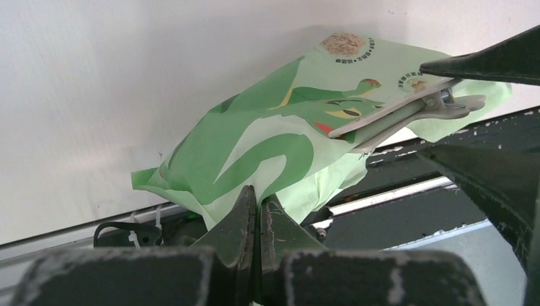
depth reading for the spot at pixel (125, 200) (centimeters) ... 31.0
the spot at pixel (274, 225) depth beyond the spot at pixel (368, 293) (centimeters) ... 6.3
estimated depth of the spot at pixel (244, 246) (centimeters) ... 7.8
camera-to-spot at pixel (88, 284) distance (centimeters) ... 3.1
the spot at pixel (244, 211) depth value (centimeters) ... 10.6
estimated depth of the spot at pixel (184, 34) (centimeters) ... 28.5
